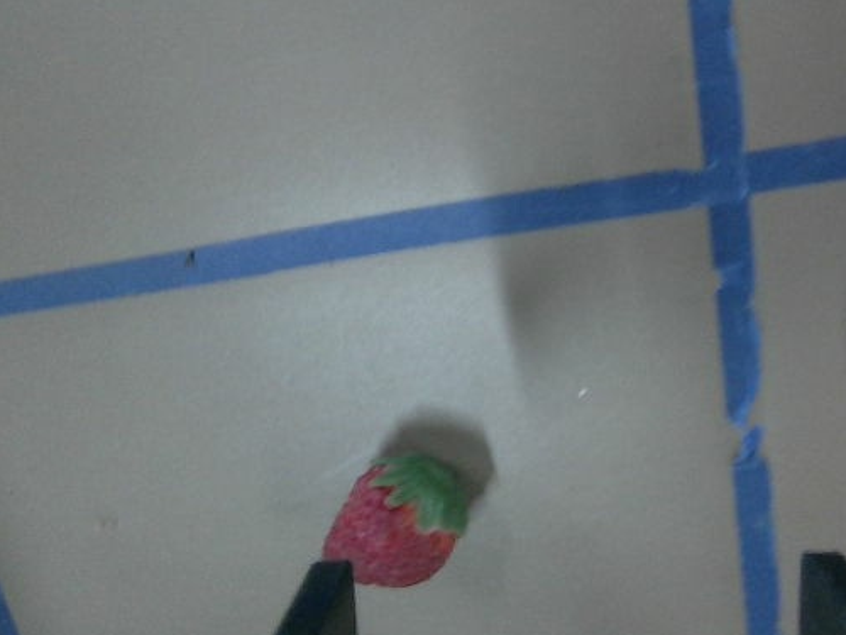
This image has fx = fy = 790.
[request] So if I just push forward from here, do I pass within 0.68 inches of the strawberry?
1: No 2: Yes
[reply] 1
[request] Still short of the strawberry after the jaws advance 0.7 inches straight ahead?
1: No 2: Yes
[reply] 2
